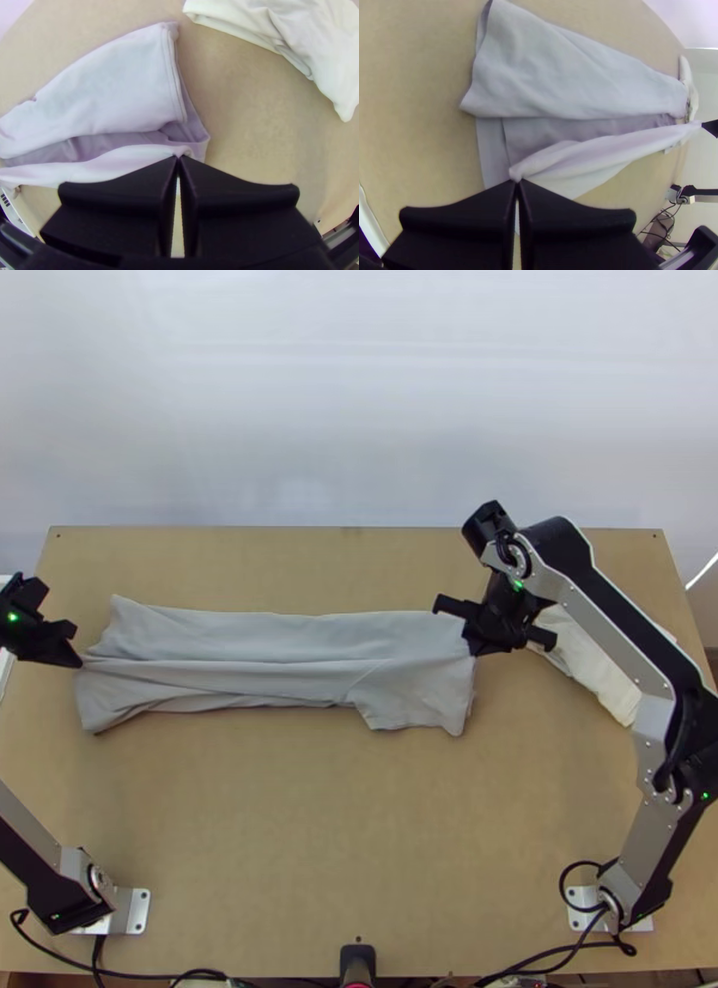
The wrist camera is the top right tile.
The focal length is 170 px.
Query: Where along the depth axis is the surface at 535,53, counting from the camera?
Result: 0.163 meters
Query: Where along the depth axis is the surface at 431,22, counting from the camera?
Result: 0.118 meters
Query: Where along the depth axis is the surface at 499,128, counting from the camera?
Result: 0.172 meters
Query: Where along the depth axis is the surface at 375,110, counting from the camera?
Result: 0.107 meters
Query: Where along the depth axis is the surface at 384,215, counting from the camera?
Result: 0.120 meters
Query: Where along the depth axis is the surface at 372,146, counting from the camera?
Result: 0.109 meters
